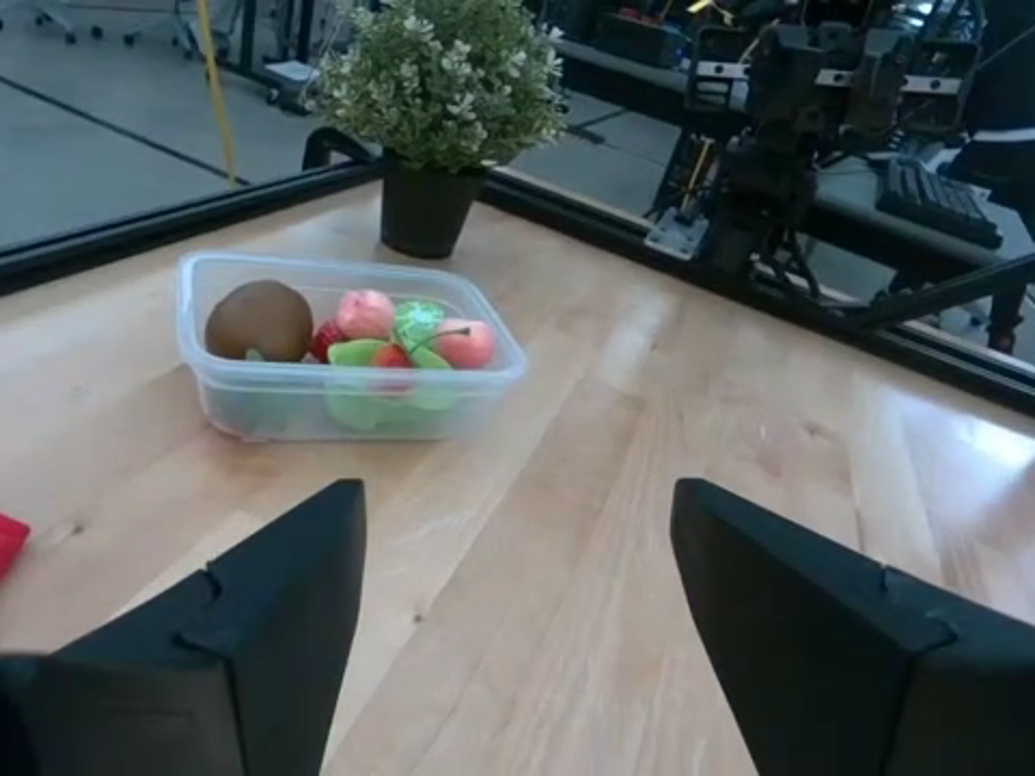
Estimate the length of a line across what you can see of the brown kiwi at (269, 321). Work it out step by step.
Actual size ≈ 5.2 cm
Edge pixels: (208, 321), (311, 321)
Size in the image = 311 - 208 = 103 px
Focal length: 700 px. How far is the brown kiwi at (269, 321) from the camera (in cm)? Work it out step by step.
Distance from the camera = focal length · actual size / size in the image = 700 · 5.2 / 103 = 35.3 cm
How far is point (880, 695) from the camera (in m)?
0.062
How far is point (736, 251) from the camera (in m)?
0.694
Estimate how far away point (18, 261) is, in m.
0.396
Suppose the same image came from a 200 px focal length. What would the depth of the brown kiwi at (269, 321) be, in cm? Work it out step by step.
Distance from the camera = focal length · actual size / size in the image = 200 · 5.2 / 103 = 10.1 cm
